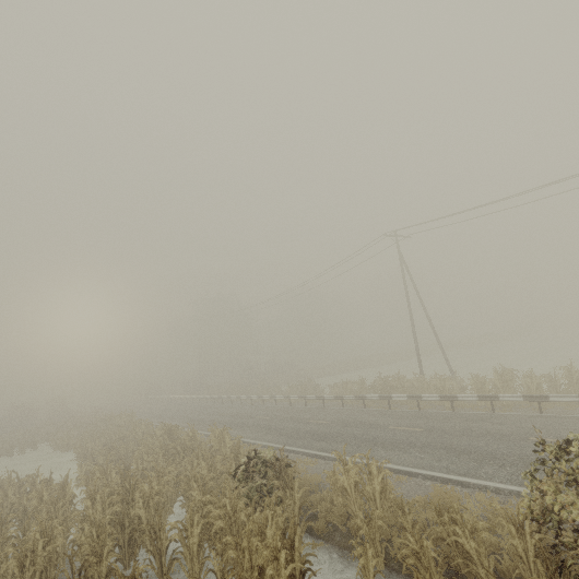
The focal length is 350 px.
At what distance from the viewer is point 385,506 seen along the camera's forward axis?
314 inches

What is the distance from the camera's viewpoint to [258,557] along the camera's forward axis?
19.9ft

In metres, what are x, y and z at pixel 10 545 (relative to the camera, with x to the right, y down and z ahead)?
(-6.75, 6.25, 8.37)

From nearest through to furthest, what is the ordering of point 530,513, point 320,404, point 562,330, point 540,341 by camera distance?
point 530,513 < point 320,404 < point 540,341 < point 562,330

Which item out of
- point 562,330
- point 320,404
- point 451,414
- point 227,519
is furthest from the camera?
point 562,330

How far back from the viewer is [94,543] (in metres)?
7.41

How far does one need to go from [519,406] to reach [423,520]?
11886 millimetres

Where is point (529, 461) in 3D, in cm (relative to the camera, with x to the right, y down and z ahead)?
(707, 512, 975)

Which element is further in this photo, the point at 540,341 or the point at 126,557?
the point at 540,341

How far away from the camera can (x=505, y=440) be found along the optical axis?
38.1 ft

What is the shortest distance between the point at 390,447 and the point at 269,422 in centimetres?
1048

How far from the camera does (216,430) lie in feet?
51.1

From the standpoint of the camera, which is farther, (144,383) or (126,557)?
(144,383)

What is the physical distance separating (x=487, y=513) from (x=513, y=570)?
1489 mm

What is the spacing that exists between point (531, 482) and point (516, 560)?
1.74 m

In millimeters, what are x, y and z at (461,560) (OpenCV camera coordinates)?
(3089, 4901, 5876)

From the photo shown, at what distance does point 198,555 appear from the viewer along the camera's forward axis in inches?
330

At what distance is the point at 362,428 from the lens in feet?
54.0

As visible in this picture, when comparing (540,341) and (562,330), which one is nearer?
(540,341)
